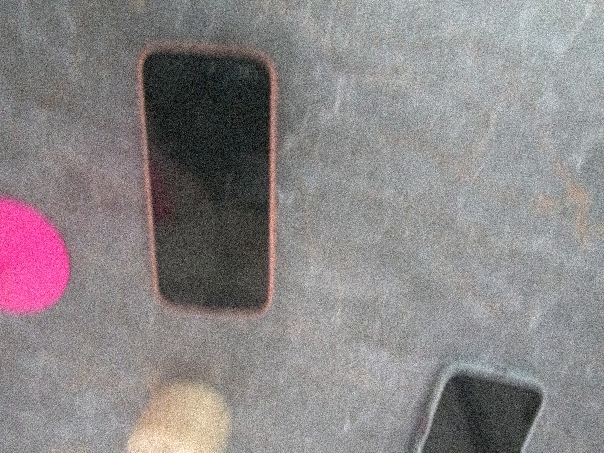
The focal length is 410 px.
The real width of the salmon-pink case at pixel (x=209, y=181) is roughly 7.4 centimeters.
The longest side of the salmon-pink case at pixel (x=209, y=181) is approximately 14.9 centimeters.
